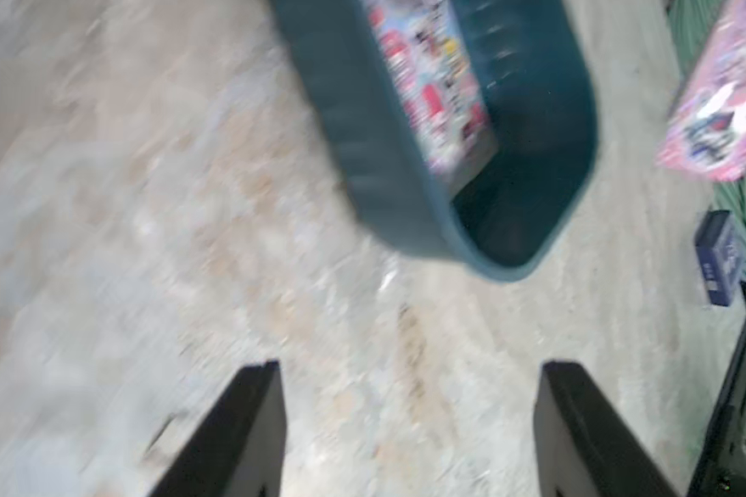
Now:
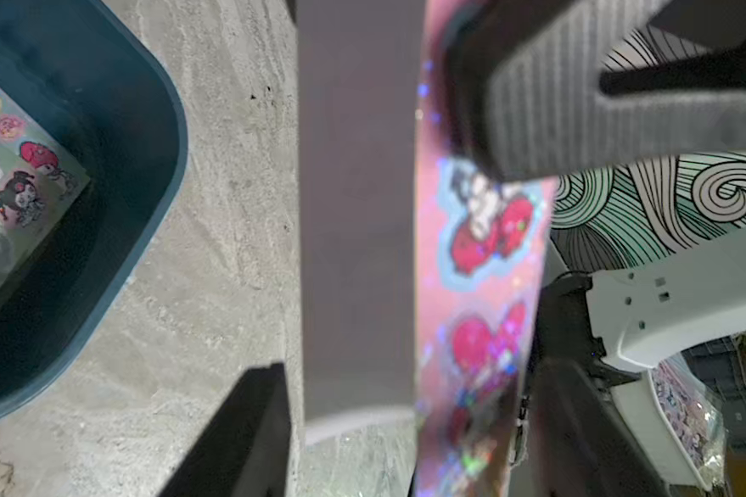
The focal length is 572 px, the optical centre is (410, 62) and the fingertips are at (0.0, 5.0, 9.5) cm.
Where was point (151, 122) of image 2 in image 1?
[569, 116]
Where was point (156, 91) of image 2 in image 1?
[583, 91]
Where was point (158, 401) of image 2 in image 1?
[501, 360]
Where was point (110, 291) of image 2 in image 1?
[552, 231]
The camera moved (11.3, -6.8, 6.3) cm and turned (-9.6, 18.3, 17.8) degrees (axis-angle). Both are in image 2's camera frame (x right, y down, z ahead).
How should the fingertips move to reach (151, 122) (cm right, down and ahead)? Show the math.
Same point in image 1: (569, 116)
Lens distortion: small
Without the rotation = (569, 116) rotated by (9.6, -18.3, -17.8) degrees = (379, -1)
Disparity in x = 379 - 151 = 228 px
Pixels from centre = 379 - 410 = -31 px
Depth = (focal length * move right - pixels from centre * move ahead) / disparity = (572 * 11.3 - (-31) * 6.3) / 228 = (6463.6 - (-195.3)) / 228 = 6658.9 / 228 = 29.2 cm
Right of the camera ≈ -13.2 cm
Down from the camera ≈ 2.9 cm
From the fingertips = (right, down, depth) - fingertips = (-13.2, 2.9, 29.2) - (0.0, 5.0, 9.5) = (-13.2, -2.1, 19.7) cm
Is that point where the fingertips would close? no
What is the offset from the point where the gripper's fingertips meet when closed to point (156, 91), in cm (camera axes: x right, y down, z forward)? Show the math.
Same point in image 1: (583, 91)
Lens distortion: small
Without the rotation = (583, 91) rotated by (9.6, -18.3, -17.8) degrees = (384, -29)
Disparity in x = 384 - 156 = 228 px
Pixels from centre = 384 - 410 = -26 px
Depth = (focal length * move right - pixels from centre * move ahead) / disparity = (572 * 11.3 - (-26) * 6.3) / 228 = (6463.6 - (-163.8)) / 228 = 6627.4 / 228 = 29.1 cm
Right of the camera = (x - centre x) * depth / focal length = (156 - 410) * 29.1 / 572 = -12.9 cm
Down from the camera = (y - centre y) * depth / focal length = (91 - 62) * 29.1 / 572 = 1.5 cm
From the fingertips = (right, down, depth) - fingertips = (-12.9, 1.5, 29.1) - (0.0, 5.0, 9.5) = (-12.9, -3.5, 19.6) cm
Is that point where the fingertips would close? no
